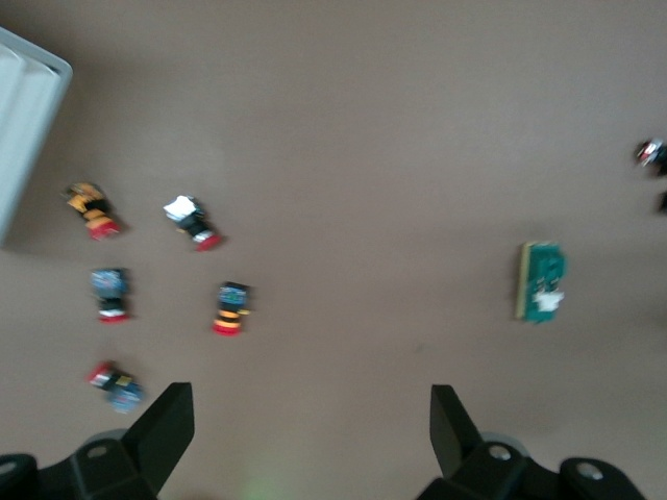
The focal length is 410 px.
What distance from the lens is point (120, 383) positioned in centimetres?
60.6

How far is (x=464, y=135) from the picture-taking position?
59.8 centimetres

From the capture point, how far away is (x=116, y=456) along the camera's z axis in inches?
4.12

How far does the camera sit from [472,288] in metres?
0.639

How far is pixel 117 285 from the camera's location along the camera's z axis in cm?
57.5

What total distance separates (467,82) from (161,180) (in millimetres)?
466

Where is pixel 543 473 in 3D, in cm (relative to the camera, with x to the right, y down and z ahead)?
(5.4, 5.7, 10.5)

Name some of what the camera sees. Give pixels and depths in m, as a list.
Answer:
- load switch (542, 282): 0.601 m

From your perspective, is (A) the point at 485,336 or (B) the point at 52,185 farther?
(A) the point at 485,336

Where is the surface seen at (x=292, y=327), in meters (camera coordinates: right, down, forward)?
(-0.069, 0.114, 0.629)

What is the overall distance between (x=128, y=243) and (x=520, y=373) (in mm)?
654

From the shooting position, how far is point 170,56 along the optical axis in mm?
552

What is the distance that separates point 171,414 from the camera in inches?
5.18

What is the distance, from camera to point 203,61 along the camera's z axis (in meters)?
0.556

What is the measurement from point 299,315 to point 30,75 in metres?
0.470

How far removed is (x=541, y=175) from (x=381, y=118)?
262 millimetres

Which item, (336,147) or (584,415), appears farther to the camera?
(584,415)
